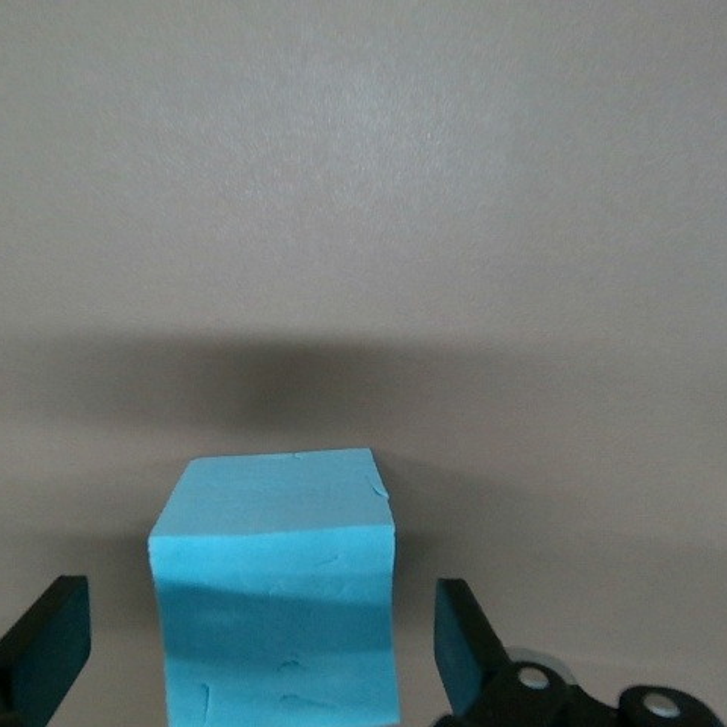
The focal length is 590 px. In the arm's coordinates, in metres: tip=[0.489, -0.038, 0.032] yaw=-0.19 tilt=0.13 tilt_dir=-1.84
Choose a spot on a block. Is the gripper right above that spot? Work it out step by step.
Block: at (274, 599)
Where the gripper would land: (264, 591)
Gap right in the image ~ 0.003 m
Gap up in the image ~ 0.010 m
Image right, in the arm's axes = (cos(yaw), sin(yaw)) = (cos(-0.19), sin(-0.19)) = (0.982, -0.189)
Image up, in the arm's axes = (-sin(yaw), cos(yaw)) = (0.189, 0.982)
Move = gap right * image right + gap up * image up = 0.003 * (0.982, -0.189) + 0.010 * (0.189, 0.982) = (0.005, 0.009) m
Goal = tip + move = (0.489, -0.038) + (0.005, 0.009) = (0.494, -0.029) m
Length of the move = sqrt(0.005**2 + 0.009**2) = 0.010 m
Lined up (within 0.02 m)? 0.010 < 0.02, so yes
